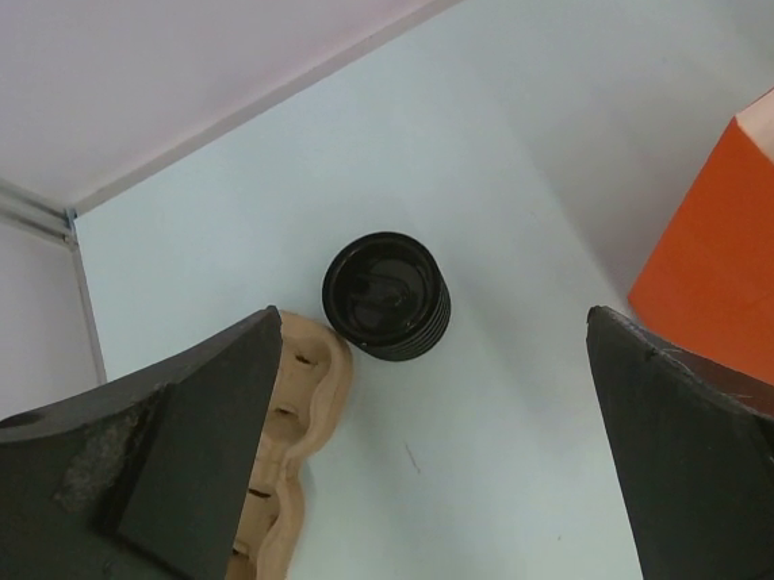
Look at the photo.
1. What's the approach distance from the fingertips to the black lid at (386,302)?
Roughly 14.9 centimeters.
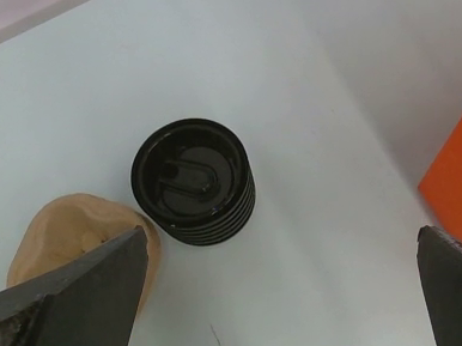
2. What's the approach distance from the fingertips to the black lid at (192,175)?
Roughly 16.1 centimeters.
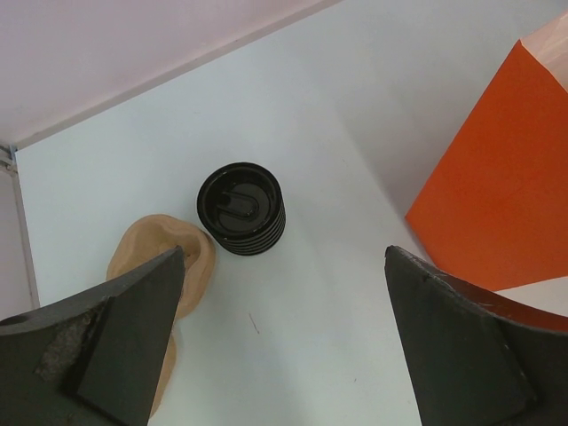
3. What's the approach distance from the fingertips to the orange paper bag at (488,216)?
Roughly 7.7 centimeters.
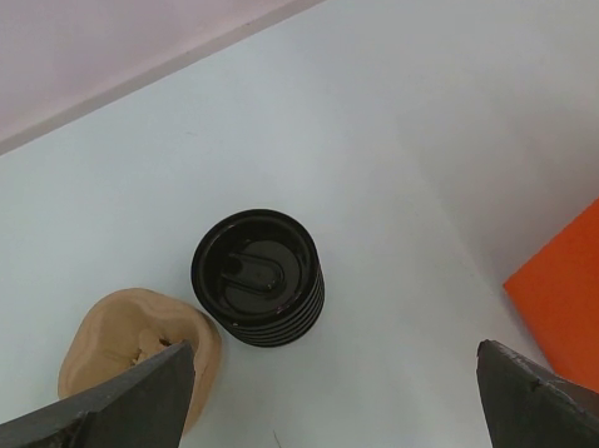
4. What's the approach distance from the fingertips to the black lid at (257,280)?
Roughly 15.5 centimeters.
